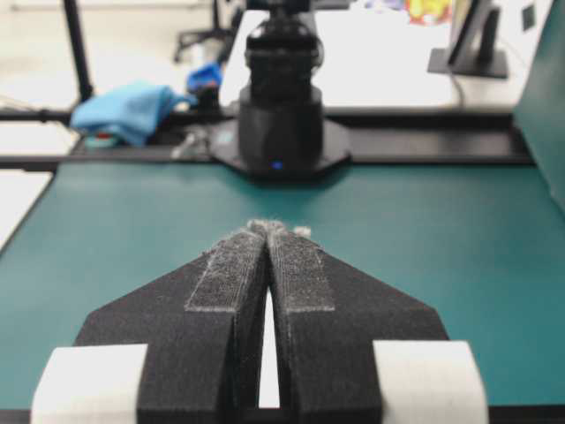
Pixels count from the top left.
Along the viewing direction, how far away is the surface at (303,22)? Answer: ~27.0 inches
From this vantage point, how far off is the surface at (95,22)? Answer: ~158.7 inches
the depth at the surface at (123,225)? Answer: ~27.0 inches
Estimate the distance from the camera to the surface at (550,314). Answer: ~22.0 inches
